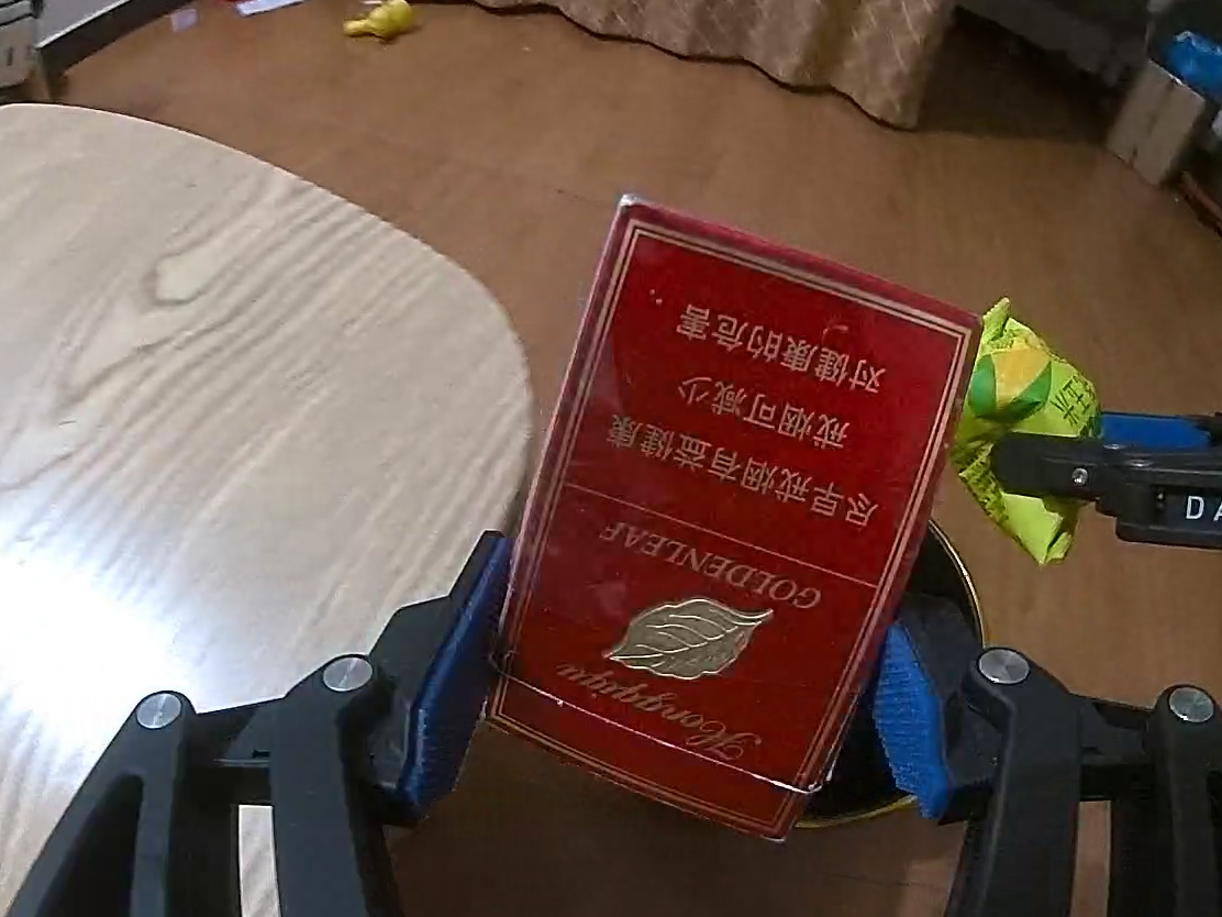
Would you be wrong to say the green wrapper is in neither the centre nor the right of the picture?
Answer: yes
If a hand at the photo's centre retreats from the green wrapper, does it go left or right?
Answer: left
